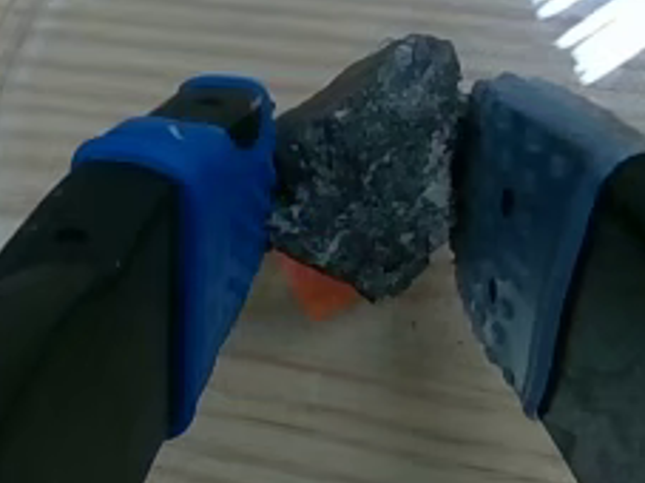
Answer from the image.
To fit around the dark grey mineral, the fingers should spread 0.9 inches.
